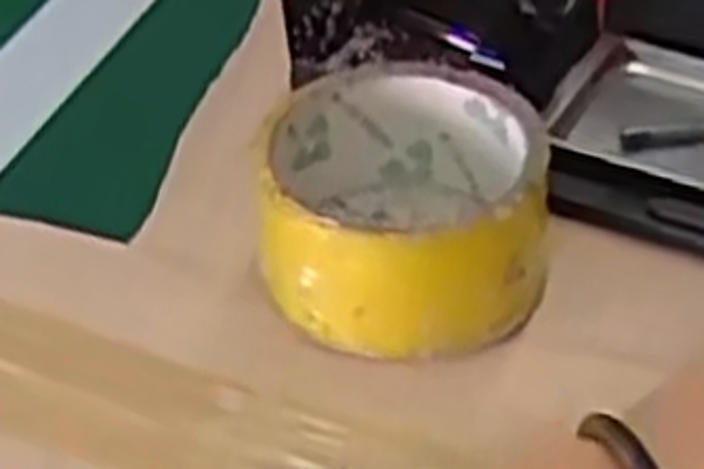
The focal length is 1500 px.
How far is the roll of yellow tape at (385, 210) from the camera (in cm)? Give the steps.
Edges: (402, 62), (402, 359)
Physical span ≈ 8.9 cm
Span in the image = 359 − 62 = 297 px
Distance from the camera = focal length × physical span ÷ span in the image = 1500 × 8.9 ÷ 297 = 44.9 cm
